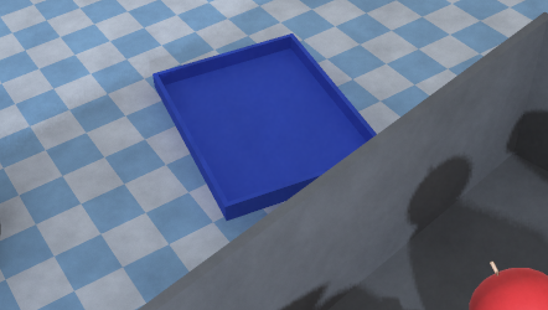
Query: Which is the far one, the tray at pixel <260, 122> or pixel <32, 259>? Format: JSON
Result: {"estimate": "tray at pixel <260, 122>"}
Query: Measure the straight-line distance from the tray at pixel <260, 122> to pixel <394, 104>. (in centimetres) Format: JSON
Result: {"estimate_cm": 15.8}
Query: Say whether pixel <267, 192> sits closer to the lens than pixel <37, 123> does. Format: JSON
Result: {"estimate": true}
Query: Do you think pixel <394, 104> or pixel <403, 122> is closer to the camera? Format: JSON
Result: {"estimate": "pixel <403, 122>"}
